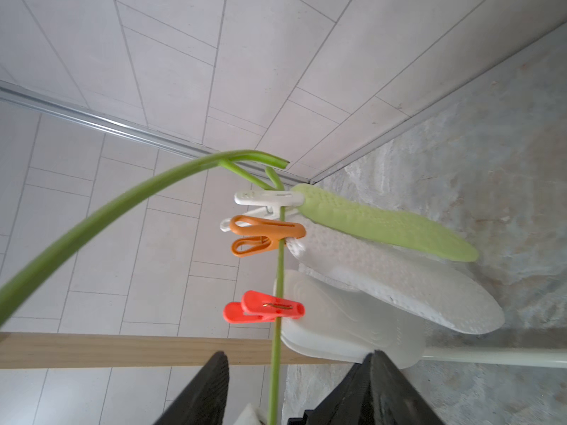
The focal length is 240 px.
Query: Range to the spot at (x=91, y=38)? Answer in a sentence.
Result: Along the camera's viewing axis, the spot at (x=91, y=38) is 15.8 in out.
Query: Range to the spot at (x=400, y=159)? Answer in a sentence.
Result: Along the camera's viewing axis, the spot at (x=400, y=159) is 16.6 in out.
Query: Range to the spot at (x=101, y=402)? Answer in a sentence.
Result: Along the camera's viewing axis, the spot at (x=101, y=402) is 22.3 in out.
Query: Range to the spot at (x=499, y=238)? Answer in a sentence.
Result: Along the camera's viewing axis, the spot at (x=499, y=238) is 10.1 in out.
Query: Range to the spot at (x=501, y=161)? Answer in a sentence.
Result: Along the camera's viewing axis, the spot at (x=501, y=161) is 10.7 in out.
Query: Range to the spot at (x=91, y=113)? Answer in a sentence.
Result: Along the camera's viewing axis, the spot at (x=91, y=113) is 24.0 in out.
